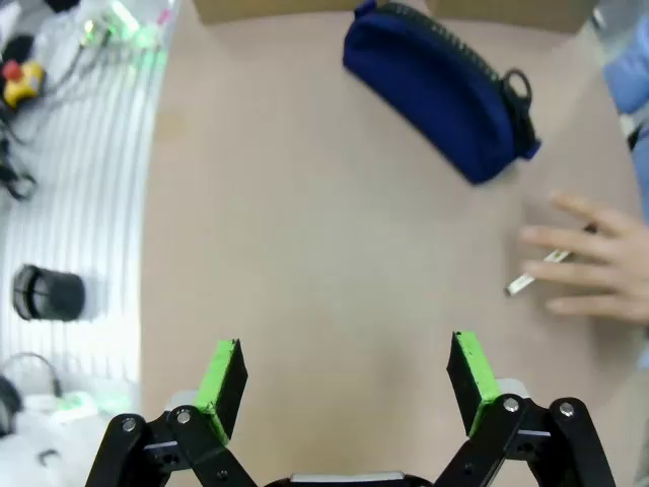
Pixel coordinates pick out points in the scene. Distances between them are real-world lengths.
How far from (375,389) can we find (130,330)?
0.363 meters

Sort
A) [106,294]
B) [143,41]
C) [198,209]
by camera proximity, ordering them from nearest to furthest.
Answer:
[198,209] < [106,294] < [143,41]

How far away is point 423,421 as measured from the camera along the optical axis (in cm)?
31.9

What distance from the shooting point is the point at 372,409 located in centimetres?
32.2

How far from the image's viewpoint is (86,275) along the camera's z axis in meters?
0.499

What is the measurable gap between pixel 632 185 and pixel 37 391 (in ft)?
3.059

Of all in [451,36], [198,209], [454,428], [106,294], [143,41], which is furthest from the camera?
[143,41]

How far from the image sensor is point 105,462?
0.071m

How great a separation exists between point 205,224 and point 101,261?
0.889 ft

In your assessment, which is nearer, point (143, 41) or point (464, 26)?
point (464, 26)

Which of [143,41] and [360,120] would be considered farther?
[143,41]

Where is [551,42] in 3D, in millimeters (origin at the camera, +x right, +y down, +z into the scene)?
(310, -287, 382)

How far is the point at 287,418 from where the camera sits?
0.323 meters

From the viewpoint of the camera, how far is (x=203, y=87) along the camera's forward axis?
38.7 centimetres

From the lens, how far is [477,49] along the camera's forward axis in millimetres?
381

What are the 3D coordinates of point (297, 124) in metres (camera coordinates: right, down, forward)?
(-0.029, -0.133, 0.372)

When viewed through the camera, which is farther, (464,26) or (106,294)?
(106,294)

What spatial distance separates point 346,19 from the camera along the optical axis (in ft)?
1.297

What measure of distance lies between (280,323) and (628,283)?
0.313 meters

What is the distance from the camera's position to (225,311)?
1.122ft

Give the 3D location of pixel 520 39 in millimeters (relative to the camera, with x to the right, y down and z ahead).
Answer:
(258, -279, 383)

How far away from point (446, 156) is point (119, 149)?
0.504 metres

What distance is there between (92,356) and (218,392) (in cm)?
50.2
